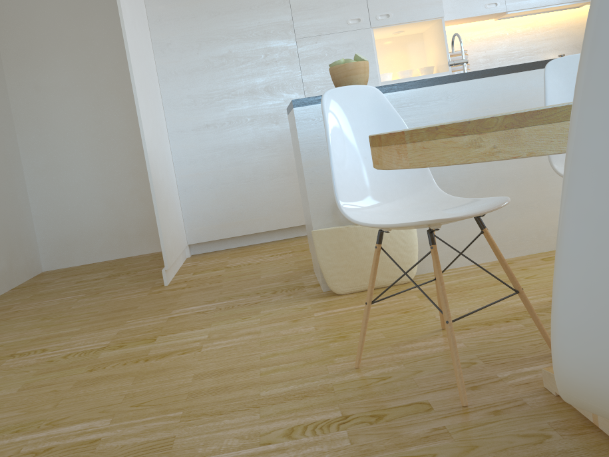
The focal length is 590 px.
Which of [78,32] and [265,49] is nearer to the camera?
[265,49]

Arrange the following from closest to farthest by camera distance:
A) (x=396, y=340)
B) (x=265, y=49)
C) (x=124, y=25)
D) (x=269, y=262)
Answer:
(x=396, y=340) < (x=124, y=25) < (x=269, y=262) < (x=265, y=49)

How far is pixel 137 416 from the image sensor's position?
183 centimetres

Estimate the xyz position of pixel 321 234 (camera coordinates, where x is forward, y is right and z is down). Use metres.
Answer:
(2.77, 0.08, 0.03)

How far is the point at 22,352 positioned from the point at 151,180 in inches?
50.0

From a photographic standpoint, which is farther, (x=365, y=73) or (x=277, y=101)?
(x=277, y=101)

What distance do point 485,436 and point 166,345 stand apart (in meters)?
1.47

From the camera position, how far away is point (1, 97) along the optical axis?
483 centimetres

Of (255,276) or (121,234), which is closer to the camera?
(255,276)

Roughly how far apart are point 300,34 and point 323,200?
2.14 m

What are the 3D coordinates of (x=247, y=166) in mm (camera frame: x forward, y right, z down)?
(4605, -450, -484)

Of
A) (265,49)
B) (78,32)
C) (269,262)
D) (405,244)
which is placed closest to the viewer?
(405,244)

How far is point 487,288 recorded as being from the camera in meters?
2.54

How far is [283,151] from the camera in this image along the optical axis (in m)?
4.61

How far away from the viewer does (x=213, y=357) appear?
225 centimetres

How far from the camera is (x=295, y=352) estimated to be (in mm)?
2156

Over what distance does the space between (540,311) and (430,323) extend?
0.39 m

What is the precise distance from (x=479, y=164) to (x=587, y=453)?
1.84m

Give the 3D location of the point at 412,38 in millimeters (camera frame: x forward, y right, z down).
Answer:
(5140, 968, -1687)

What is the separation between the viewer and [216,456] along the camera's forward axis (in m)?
1.52

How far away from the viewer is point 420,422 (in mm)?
1512

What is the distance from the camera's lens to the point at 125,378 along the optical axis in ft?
7.14

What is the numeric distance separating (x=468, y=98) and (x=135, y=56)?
6.90ft
